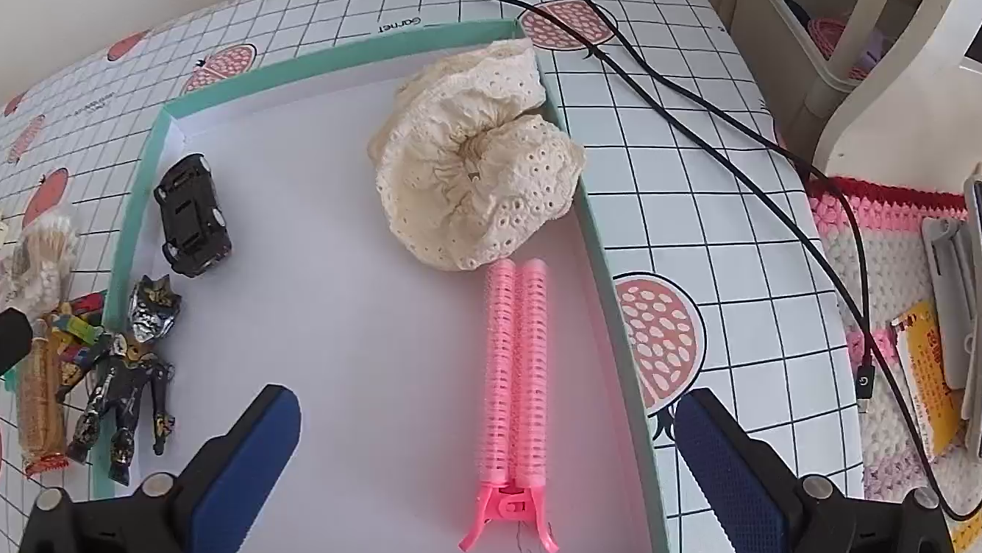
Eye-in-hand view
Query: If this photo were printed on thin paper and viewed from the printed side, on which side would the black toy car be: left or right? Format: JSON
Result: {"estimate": "left"}
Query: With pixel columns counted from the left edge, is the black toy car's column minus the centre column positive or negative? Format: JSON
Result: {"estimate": "negative"}
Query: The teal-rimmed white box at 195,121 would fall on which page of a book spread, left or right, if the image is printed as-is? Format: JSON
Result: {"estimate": "left"}
